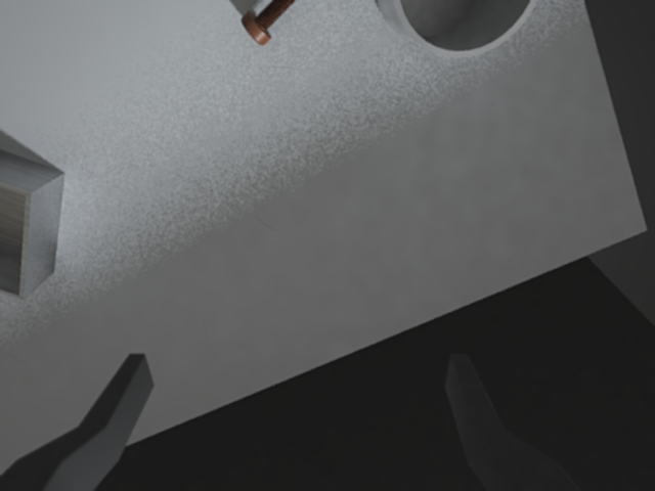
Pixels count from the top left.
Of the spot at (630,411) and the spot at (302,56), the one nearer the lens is the spot at (302,56).
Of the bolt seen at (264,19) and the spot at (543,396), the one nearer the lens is the bolt seen at (264,19).
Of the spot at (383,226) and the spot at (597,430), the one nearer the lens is the spot at (383,226).
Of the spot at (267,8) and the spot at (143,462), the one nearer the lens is the spot at (267,8).
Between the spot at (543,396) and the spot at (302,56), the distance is forty-eight centimetres.
